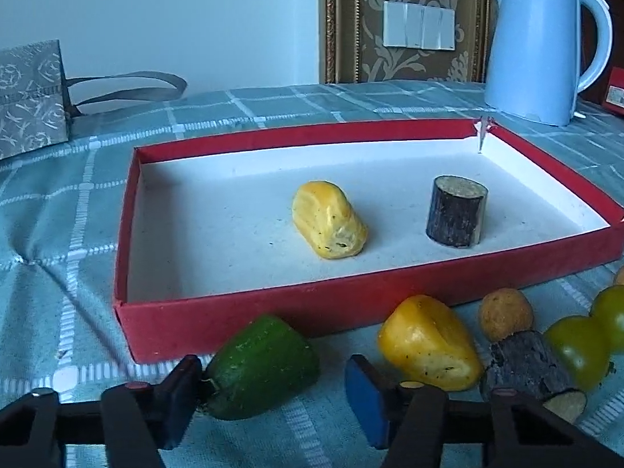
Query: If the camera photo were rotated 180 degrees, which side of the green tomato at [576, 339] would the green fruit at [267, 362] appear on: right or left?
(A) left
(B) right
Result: (B) right
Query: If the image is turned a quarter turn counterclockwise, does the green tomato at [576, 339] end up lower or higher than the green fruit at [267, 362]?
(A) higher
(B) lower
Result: (A) higher
